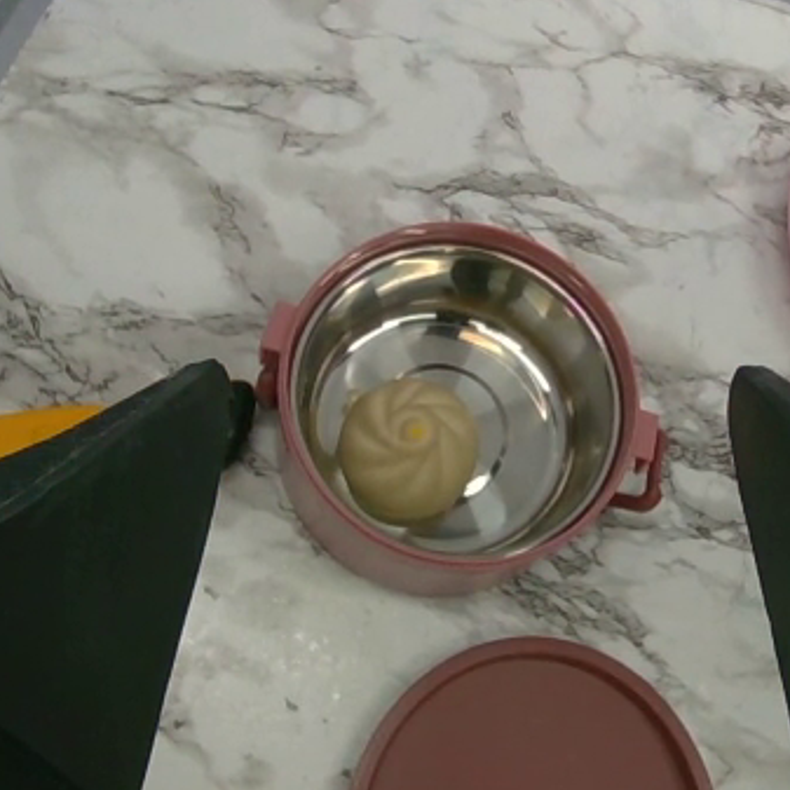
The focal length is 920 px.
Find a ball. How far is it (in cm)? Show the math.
Position in the image: (406, 439)
Edge pixels: (340, 438), (474, 465)
Apparent span = sqrt((474 - 340)**2 + (465 - 438)**2) = 137 px
True span ~ 5.6 cm
Distance from the camera = focal length * true span / apparent span = 920 * 5.6 / 137 = 37.6 cm
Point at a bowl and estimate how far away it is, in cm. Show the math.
Position in the image: (467, 244)
Edge pixels: (379, 237), (522, 568)
Apparent span = sqrt((522 - 379)**2 + (568 - 237)**2) = 361 px
True span ~ 14.5 cm
Distance from the camera = focal length * true span / apparent span = 920 * 14.5 / 361 = 37.0 cm
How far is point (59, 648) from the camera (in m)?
0.094
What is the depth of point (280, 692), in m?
0.356
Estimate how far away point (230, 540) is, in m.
0.377
